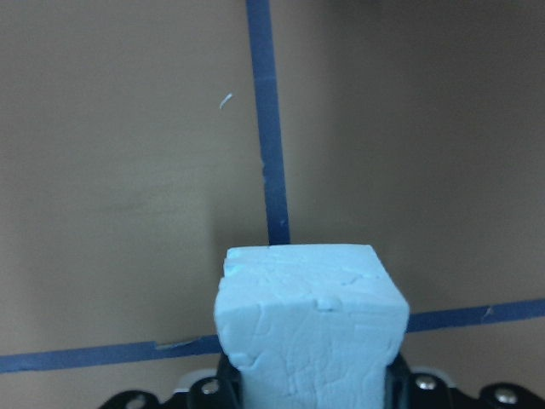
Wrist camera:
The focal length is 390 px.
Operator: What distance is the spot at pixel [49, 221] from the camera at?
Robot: 0.182 meters.
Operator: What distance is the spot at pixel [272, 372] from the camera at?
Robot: 0.124 meters.
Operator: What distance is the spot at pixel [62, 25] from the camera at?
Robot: 0.166 meters.
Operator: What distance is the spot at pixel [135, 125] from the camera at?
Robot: 0.175 meters.
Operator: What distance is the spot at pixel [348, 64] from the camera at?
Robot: 0.174 meters.
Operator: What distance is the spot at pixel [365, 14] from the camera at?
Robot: 0.170 meters.
